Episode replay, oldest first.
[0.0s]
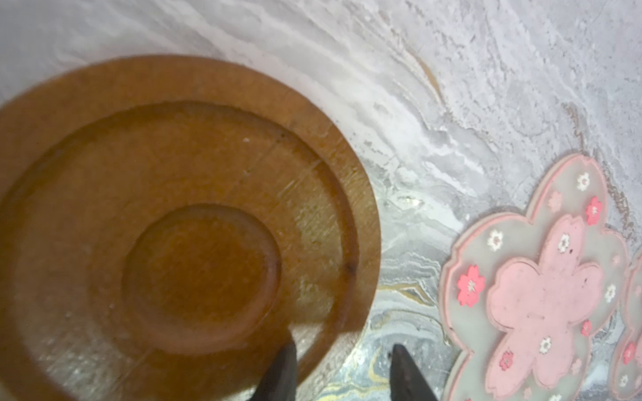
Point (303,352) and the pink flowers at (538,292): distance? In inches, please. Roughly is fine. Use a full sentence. Taking depth into account, point (303,352) and the pink flowers at (538,292) are 5 inches apart.
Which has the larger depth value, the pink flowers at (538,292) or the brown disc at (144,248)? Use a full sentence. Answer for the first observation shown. Out of the pink flowers at (538,292) and the brown disc at (144,248), the one further from the camera is the pink flowers.
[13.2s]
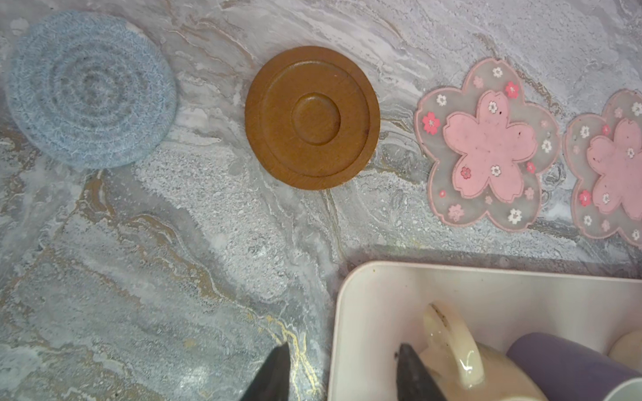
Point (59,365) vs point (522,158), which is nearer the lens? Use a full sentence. Checking point (59,365) against point (522,158), the one with less depth is point (59,365).
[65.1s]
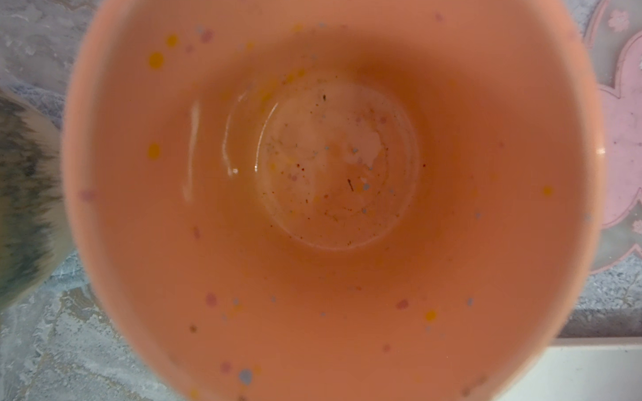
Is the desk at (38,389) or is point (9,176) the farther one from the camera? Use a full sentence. As for the desk at (38,389) and point (9,176), the farther away is the desk at (38,389).
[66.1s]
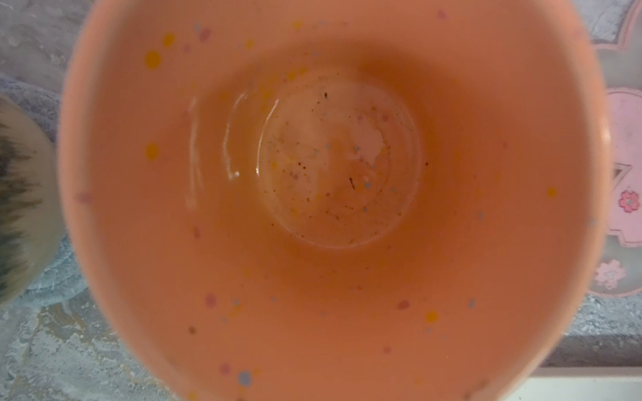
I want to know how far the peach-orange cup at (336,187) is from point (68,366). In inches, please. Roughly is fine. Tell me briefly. The peach-orange cup at (336,187) and point (68,366) are 7 inches apart.
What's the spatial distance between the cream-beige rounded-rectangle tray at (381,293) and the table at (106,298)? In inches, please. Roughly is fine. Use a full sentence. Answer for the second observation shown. The segment joining the cream-beige rounded-rectangle tray at (381,293) and the table at (106,298) has a length of 8 inches.
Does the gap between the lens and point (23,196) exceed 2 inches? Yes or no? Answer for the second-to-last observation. yes
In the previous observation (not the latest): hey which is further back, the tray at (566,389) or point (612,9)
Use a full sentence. Of the two, the tray at (566,389) and point (612,9), the farther is the tray at (566,389).
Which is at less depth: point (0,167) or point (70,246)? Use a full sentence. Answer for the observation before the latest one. Of point (70,246) and point (0,167), the one nearer the lens is point (0,167).
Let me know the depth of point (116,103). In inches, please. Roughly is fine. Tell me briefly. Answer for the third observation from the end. The distance between the lens and point (116,103) is 9 inches.
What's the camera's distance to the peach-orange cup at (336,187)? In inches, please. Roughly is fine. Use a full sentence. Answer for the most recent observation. Relative to the camera, the peach-orange cup at (336,187) sits at a depth of 5 inches.
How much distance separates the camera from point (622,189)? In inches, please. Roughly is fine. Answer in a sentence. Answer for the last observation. The distance between the camera and point (622,189) comes out to 5 inches.
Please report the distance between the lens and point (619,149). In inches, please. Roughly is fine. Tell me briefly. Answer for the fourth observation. Point (619,149) appears at a camera distance of 5 inches.
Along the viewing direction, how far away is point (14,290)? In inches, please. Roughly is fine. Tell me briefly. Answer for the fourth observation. From the lens, point (14,290) is about 5 inches away.
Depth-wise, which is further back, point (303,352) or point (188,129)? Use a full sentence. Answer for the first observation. Of point (303,352) and point (188,129), the one farther from the camera is point (303,352).
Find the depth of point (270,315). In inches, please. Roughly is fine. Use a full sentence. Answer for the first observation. Seen from the camera, point (270,315) lies at a depth of 4 inches.
